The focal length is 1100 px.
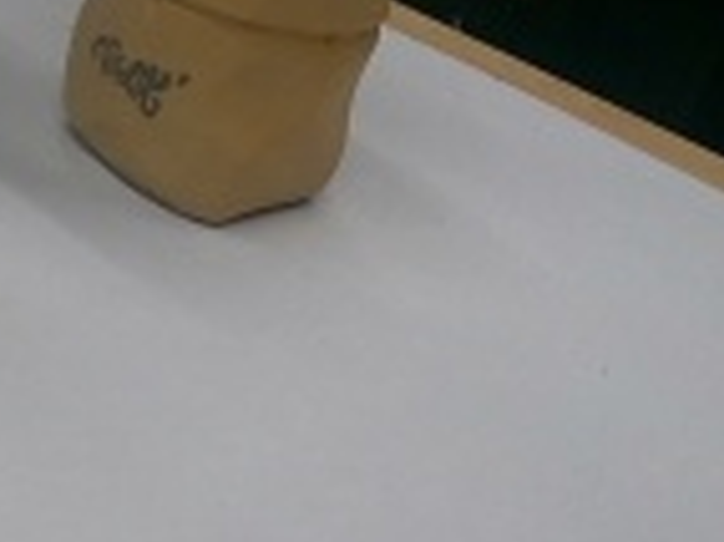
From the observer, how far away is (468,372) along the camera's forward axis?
0.278 meters

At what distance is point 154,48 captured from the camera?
11.15 inches

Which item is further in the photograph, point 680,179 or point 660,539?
point 680,179

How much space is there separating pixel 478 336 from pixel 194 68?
0.101 m

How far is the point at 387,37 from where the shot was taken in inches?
19.08

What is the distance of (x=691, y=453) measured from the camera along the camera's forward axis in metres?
0.276

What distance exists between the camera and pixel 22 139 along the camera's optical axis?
0.313 metres

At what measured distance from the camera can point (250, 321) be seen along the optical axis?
0.268 metres

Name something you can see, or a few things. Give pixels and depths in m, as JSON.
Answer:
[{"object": "pouch", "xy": [225, 78], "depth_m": 0.280}]

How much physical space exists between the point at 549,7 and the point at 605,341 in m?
1.770

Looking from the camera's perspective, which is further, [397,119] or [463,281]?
[397,119]

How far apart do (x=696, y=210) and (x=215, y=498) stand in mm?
256

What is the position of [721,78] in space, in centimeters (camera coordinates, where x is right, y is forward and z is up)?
(52.6, 176.4, 28.7)

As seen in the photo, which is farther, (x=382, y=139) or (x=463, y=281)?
(x=382, y=139)

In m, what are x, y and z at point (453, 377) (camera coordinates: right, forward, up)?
(0.021, 0.273, -0.026)

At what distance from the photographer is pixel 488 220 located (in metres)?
0.357

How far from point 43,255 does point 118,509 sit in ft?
0.286

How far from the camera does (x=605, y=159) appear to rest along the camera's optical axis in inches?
17.00
